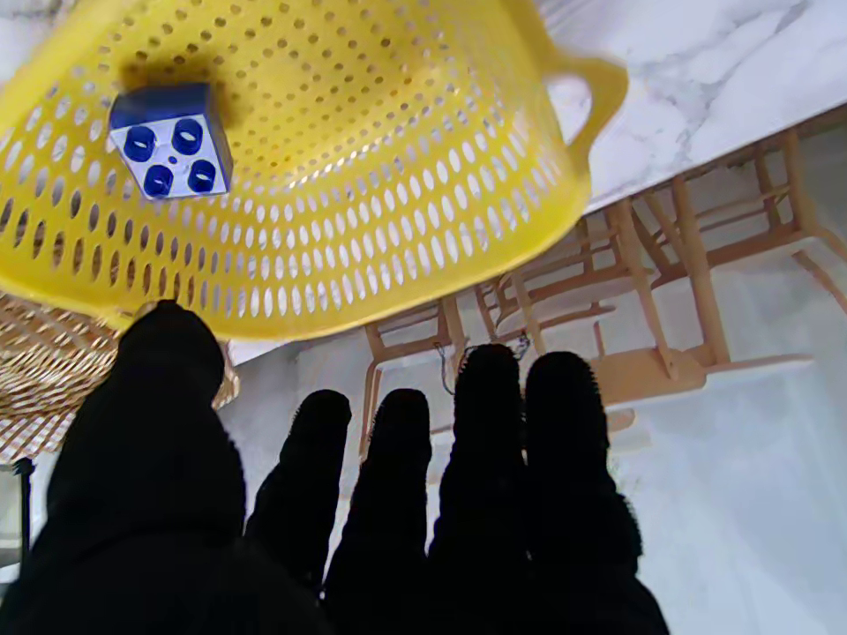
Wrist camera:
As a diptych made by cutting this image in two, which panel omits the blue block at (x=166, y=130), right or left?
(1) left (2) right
(2) right
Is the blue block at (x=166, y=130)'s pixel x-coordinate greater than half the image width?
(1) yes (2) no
(2) no
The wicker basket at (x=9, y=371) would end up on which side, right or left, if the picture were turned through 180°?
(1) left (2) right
(2) right
